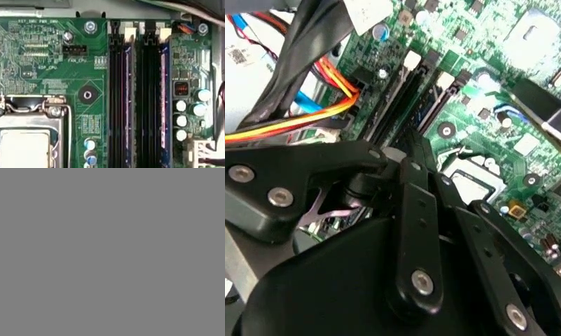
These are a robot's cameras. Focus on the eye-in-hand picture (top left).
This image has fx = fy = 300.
**Question:** For this image, determine the depth of the green circuit board at (x=32, y=66). Round it.
**Answer:** Roughly 8 inches.

**Question:** What's the distance to the point at (x=208, y=85) from the camera position? Round it.
**Answer:** Roughly 8 inches.

**Question:** The point at (x=86, y=100) closer than 3.7 inches to the lens?
**Answer:** No.

